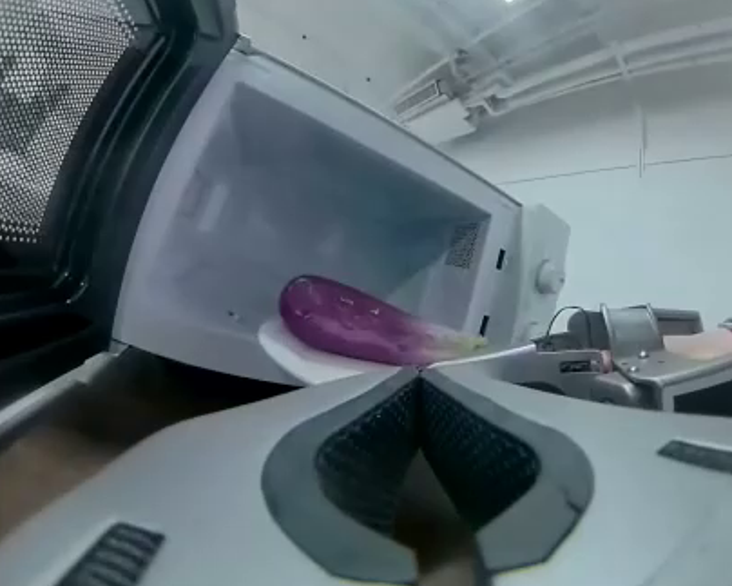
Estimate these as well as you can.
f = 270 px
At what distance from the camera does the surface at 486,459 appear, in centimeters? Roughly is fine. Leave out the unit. 7
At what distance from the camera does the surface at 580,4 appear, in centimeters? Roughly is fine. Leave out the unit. 99
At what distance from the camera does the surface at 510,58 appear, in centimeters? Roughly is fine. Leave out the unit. 175
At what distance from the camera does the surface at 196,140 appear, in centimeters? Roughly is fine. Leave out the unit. 17
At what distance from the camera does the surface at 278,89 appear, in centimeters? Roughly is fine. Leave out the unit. 17
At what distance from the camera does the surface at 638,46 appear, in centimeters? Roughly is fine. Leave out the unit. 74
